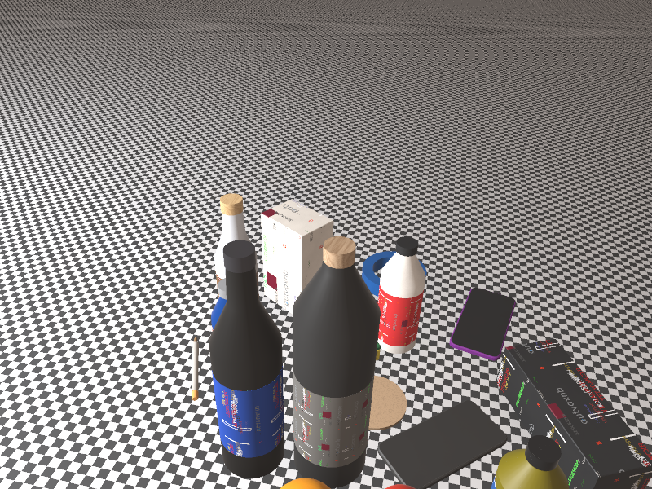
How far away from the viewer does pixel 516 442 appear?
709 mm

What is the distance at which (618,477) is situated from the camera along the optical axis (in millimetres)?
606

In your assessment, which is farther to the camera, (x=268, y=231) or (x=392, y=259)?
(x=268, y=231)

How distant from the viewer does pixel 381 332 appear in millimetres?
829

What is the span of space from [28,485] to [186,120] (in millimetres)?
1136

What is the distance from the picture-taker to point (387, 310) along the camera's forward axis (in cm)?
79.9

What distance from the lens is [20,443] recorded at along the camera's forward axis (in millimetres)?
689

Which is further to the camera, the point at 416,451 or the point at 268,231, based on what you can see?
the point at 268,231

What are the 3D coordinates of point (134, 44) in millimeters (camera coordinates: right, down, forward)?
(-769, -805, 2249)

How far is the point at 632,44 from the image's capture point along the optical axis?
97.02 inches

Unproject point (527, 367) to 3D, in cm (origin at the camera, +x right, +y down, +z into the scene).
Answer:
(26.1, 16.0, 72.4)

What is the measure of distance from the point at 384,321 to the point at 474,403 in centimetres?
16.5

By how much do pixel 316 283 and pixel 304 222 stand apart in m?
0.32

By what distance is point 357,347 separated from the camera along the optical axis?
1.745ft

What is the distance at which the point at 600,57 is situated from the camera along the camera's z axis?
2268 mm

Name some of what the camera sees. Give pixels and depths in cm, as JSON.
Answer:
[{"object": "phone", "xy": [483, 323], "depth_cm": 88.4}, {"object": "box", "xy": [292, 249], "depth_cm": 83.3}, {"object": "bottle", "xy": [401, 297], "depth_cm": 77.7}]

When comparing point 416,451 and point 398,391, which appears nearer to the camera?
point 416,451

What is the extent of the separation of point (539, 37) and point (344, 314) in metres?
2.44
